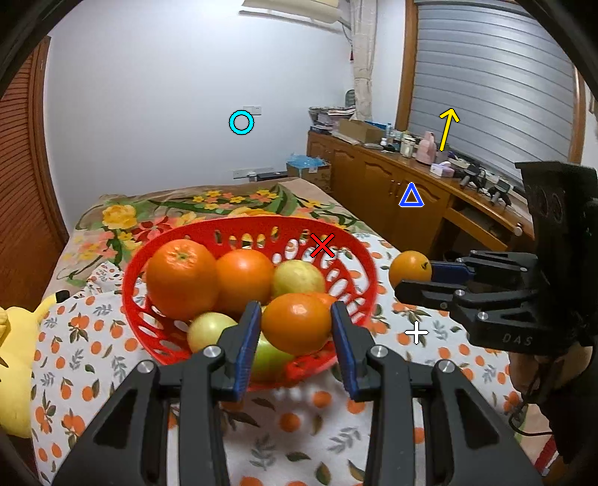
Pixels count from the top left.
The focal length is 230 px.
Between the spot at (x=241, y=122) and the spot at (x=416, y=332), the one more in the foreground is the spot at (x=416, y=332).
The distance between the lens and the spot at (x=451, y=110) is 46.8 in.
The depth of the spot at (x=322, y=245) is 16.6 in.
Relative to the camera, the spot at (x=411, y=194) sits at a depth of 50.5 in.
